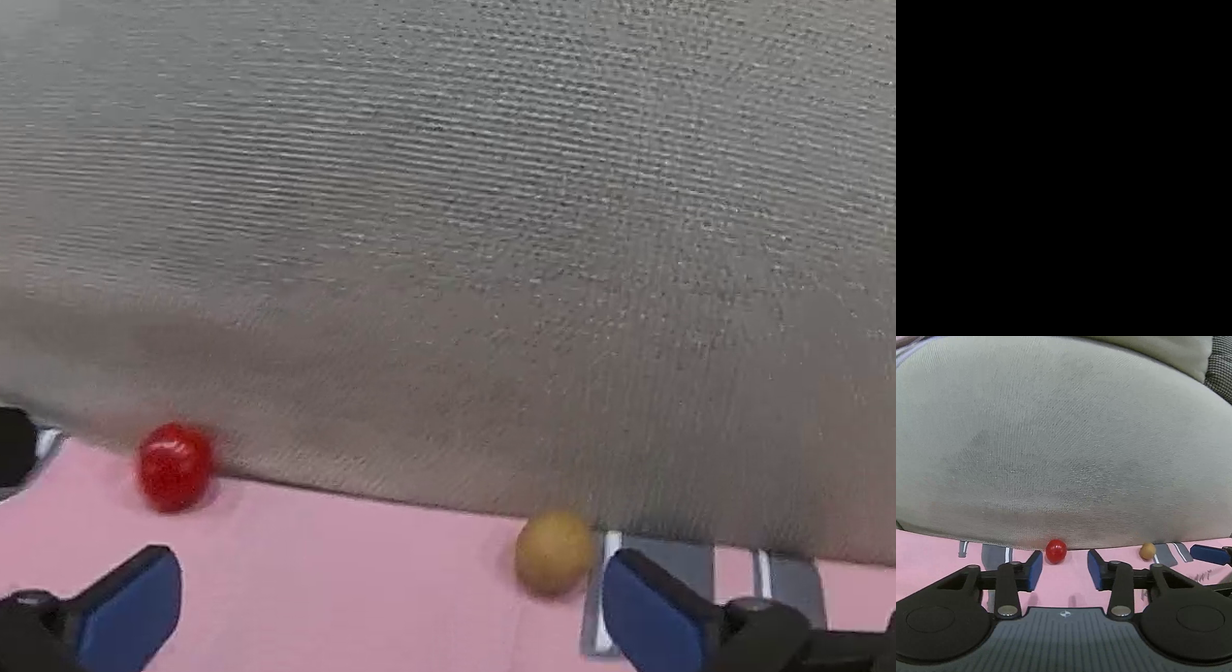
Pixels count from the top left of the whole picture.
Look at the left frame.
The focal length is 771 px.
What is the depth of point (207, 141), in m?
0.20
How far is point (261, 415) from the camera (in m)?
0.23
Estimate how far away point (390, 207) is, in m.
0.19
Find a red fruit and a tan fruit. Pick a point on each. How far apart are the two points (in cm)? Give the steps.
Red fruit: at (177, 464), depth ≈ 22.8 cm
Tan fruit: at (553, 553), depth ≈ 21.2 cm
Gap in the image plane ≈ 11.5 cm
Depth gap = 22.8 - 21.2 = 1.6 cm
Total distance = sqrt(gap in the image plane^2 + depth gap^2) = sqrt(11.5^2 + 1.6^2) = 11.6 cm
